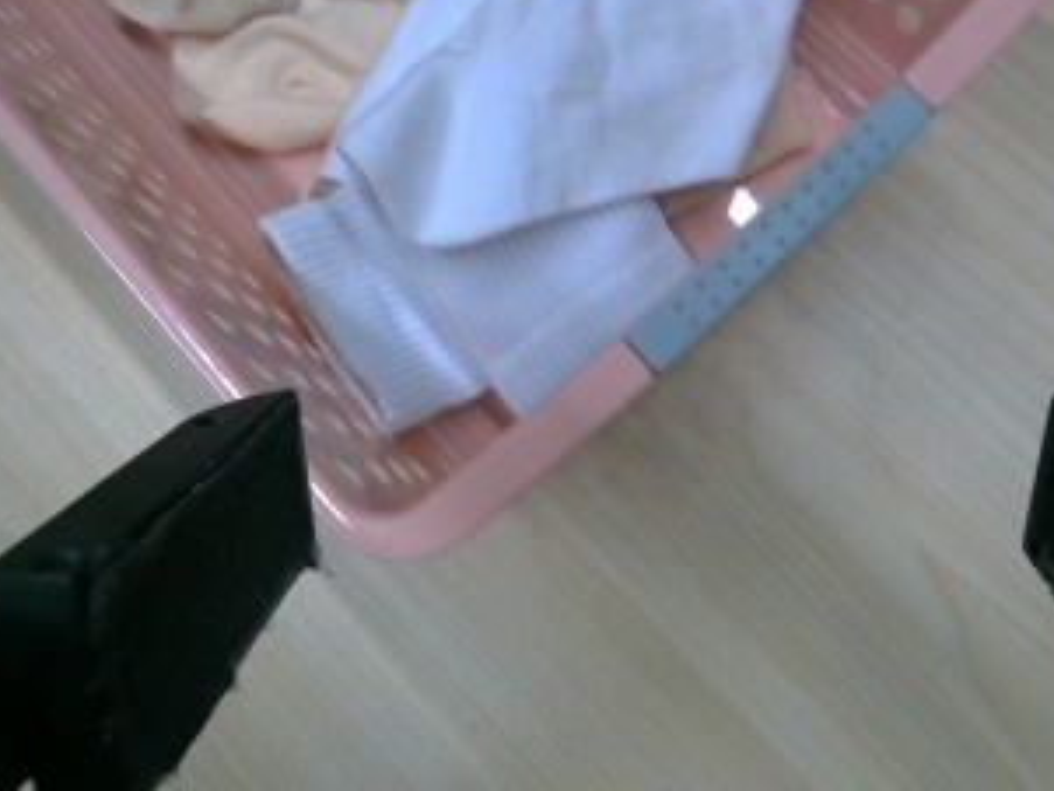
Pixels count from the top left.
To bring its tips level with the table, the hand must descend 4.6in.
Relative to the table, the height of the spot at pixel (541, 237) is 0.8in.
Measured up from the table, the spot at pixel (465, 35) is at 1.2in.
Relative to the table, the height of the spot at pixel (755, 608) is 0.0in.
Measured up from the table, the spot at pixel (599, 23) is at 1.3in.
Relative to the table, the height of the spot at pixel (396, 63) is 1.0in.
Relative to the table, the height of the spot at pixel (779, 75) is 0.6in.
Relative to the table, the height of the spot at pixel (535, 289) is 0.7in.
